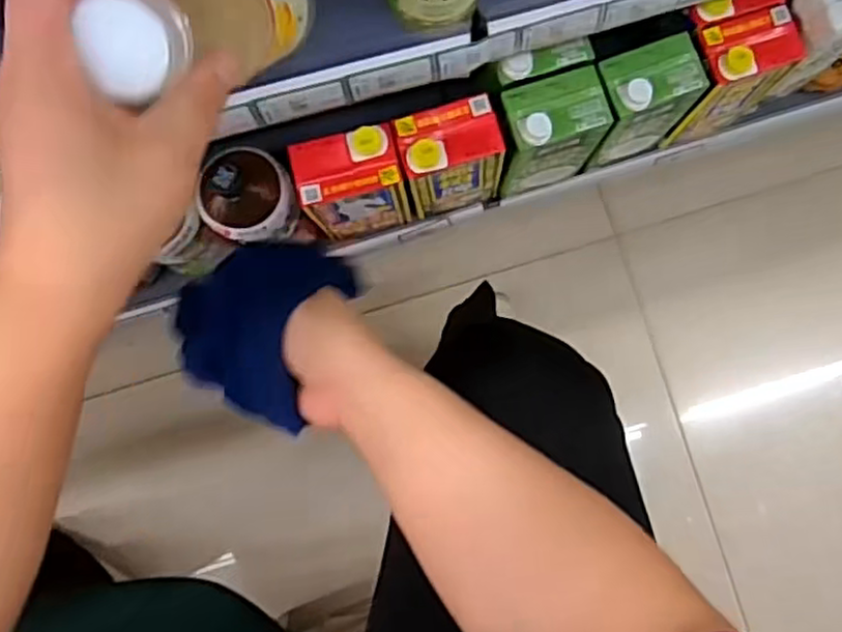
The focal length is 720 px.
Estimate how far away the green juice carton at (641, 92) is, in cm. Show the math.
Edge pixels: (687, 32), (589, 169)
True span ≈ 17.5 cm
Apparent span = √((687 − 589)² + (169 − 32)²) = 168 px
Depth = focal length × true span ÷ apparent span = 720 × 17.5 ÷ 168 = 75.0 cm
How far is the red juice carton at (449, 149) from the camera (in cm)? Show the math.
Edge pixels: (439, 105), (468, 207)
True span ≈ 10.7 cm
Apparent span = √((468 − 439)² + (207 − 105)²) = 106 px
Depth = focal length × true span ÷ apparent span = 720 × 10.7 ÷ 106 = 72.7 cm
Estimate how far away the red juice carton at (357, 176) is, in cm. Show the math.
Edge pixels: (338, 133), (365, 238)
True span ≈ 10.8 cm
Apparent span = √((365 − 338)² + (238 − 133)²) = 108 px
Depth = focal length × true span ÷ apparent span = 720 × 10.8 ÷ 108 = 72.0 cm
